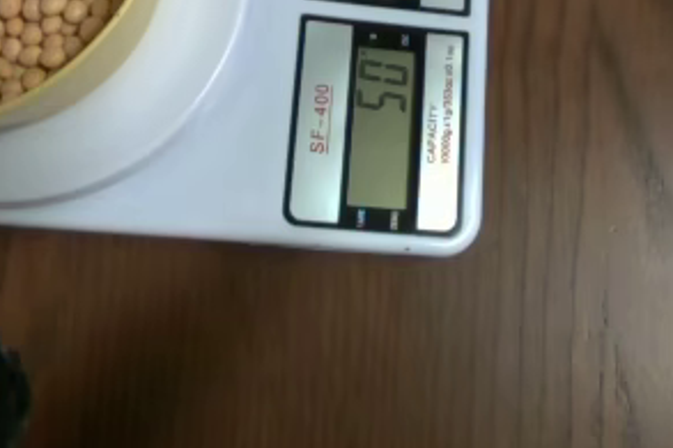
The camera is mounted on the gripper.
1. In the real world, how wide is the display @ (382,116)?
0.02 m
2. How long does the display @ (382,116) measure from end to end?
A) 0.03 m B) 0.05 m
B)
3. How far does the camera sit from the display @ (382,116)?
A) 0.24 m B) 1.15 m C) 0.52 m
A)
